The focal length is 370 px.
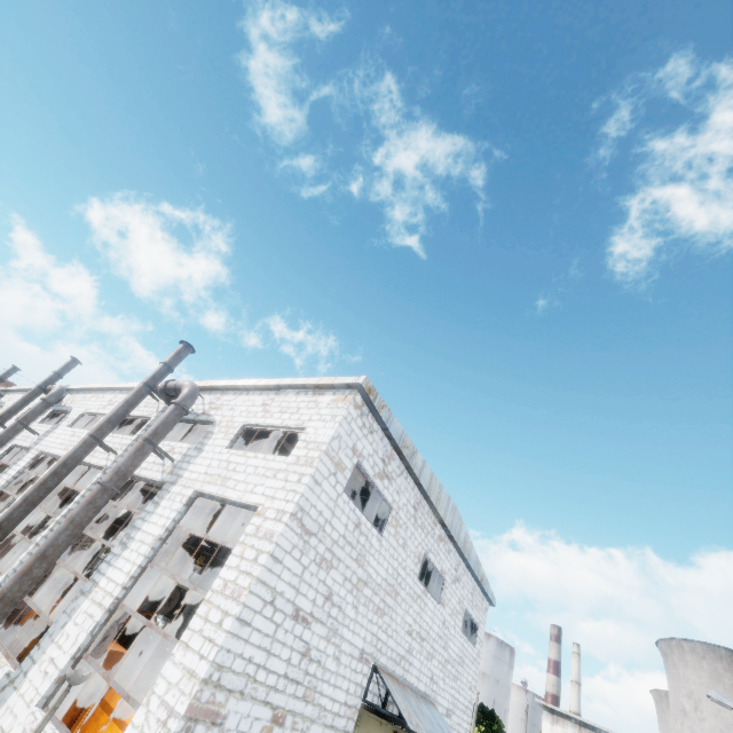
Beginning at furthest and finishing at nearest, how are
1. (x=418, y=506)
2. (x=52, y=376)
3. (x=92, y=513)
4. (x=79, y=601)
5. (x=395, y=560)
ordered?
1. (x=52, y=376)
2. (x=418, y=506)
3. (x=395, y=560)
4. (x=92, y=513)
5. (x=79, y=601)

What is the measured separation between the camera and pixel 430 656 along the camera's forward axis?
48.6 feet

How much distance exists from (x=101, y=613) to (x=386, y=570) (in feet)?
26.1

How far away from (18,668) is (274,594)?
6.59 meters

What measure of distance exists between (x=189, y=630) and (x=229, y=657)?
3.50ft

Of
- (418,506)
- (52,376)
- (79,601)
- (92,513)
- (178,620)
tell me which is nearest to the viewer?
(79,601)

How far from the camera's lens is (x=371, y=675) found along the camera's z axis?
442 inches

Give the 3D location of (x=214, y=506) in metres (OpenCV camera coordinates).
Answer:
(-4.77, 4.41, 11.52)

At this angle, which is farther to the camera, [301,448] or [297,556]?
[301,448]

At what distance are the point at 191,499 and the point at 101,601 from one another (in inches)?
117

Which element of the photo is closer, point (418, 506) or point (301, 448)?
point (301, 448)

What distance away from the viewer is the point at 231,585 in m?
8.00

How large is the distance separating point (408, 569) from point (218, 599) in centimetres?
784

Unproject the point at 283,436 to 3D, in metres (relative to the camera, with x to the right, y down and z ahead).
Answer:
(-3.36, 2.85, 14.85)

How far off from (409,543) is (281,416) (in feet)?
22.7

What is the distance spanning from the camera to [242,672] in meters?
7.52

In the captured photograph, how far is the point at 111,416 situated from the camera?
1476 centimetres

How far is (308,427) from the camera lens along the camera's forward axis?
35.8 feet

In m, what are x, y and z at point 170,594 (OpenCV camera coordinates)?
(-12.49, 14.52, 23.30)

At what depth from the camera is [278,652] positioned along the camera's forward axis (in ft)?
27.3

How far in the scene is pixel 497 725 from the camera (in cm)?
5256

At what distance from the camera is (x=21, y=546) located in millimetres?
44875

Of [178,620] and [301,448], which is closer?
[301,448]
